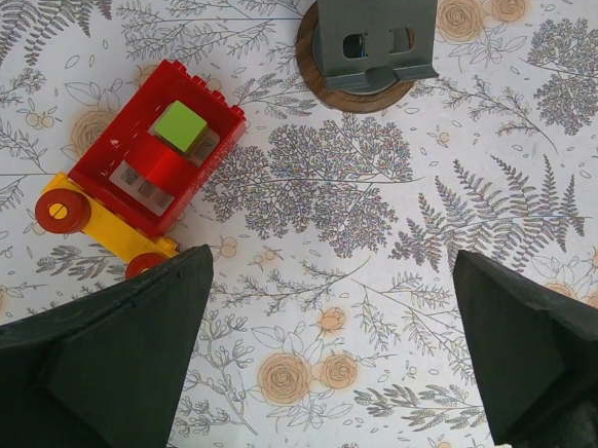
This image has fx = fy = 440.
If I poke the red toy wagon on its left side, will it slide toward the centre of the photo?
yes
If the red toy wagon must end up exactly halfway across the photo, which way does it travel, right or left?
right
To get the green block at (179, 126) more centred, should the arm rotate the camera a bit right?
no
